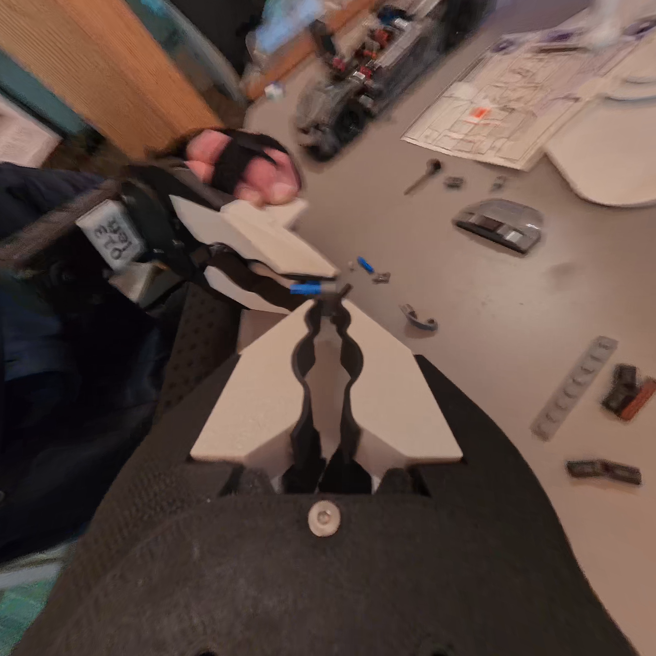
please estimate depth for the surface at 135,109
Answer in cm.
approx. 60.9 cm
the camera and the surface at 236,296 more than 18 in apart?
nope
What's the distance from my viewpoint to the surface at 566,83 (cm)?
approx. 22.4 cm
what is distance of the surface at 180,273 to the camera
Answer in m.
approx. 0.215 m
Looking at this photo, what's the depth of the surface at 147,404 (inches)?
approx. 14.4 in
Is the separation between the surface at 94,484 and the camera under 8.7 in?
nope
